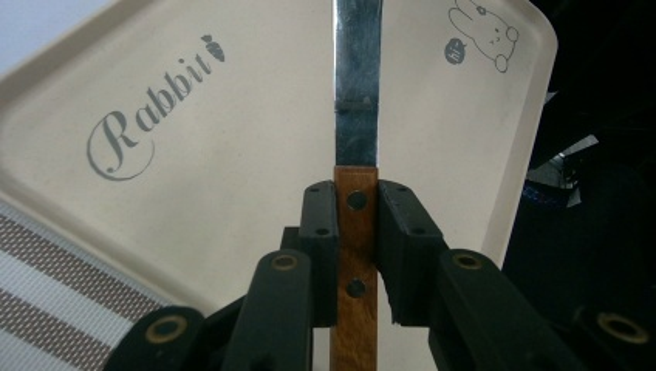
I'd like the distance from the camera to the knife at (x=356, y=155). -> About 0.095 m.
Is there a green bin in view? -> No.
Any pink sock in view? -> No.
